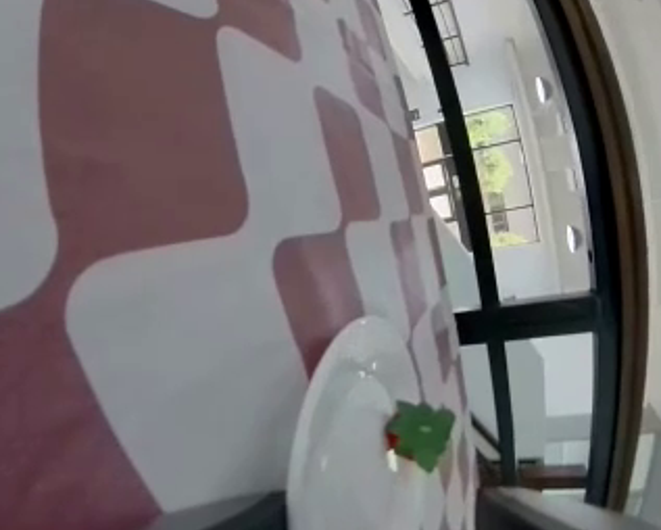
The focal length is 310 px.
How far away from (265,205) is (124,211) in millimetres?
56

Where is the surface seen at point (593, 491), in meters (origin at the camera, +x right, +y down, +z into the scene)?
(0.481, 0.399, 0.356)

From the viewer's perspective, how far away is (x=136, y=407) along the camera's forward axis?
64 mm

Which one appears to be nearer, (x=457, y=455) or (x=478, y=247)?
(x=457, y=455)

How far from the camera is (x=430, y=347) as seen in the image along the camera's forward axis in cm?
27.5

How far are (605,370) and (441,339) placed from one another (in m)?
0.309

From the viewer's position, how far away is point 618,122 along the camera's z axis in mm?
315

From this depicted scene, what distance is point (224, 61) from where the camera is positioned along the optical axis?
4.65 inches

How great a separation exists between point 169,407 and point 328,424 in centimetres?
5.5

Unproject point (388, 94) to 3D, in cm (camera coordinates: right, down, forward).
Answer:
(5.5, -17.9, 31.8)

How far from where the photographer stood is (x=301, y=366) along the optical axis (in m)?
0.120

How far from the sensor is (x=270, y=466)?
89 millimetres

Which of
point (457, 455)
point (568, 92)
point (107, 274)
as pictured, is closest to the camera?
point (107, 274)

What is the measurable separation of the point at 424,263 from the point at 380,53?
0.774 ft

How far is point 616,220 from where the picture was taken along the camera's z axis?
1.077 feet

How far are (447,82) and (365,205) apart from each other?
1.212 feet

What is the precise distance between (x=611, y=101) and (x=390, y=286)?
1.377ft

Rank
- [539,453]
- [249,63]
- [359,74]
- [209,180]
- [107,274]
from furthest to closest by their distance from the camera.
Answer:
[539,453] → [359,74] → [249,63] → [209,180] → [107,274]

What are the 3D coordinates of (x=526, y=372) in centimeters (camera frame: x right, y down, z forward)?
(122.8, 63.9, 165.1)

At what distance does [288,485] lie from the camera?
9.3cm

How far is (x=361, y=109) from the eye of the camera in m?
0.238

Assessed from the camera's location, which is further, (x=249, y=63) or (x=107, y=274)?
(x=249, y=63)

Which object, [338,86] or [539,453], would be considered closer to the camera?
[338,86]
